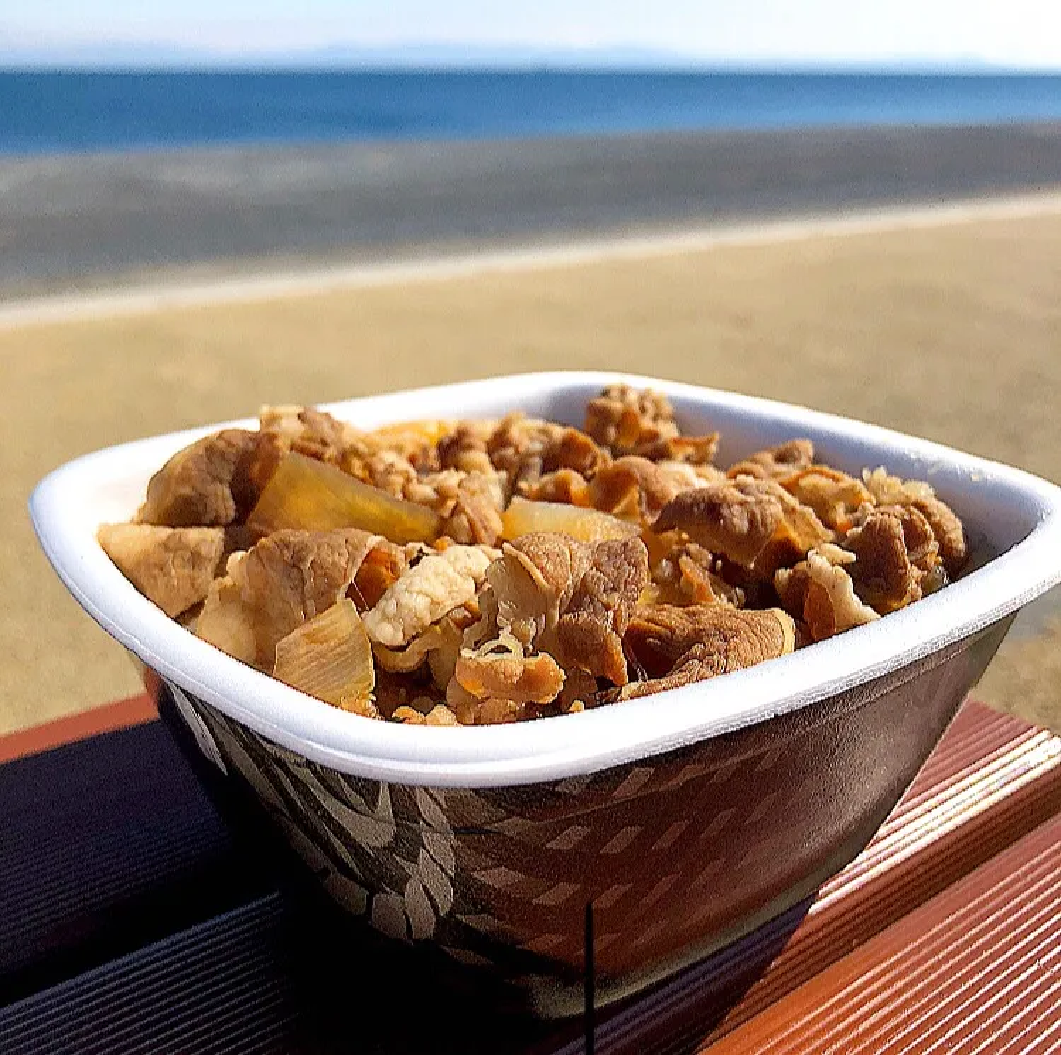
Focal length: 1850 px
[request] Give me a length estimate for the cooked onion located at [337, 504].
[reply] 3.3 cm, roughly.
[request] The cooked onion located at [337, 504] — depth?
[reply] It's roughly 33.7 cm from the lens.
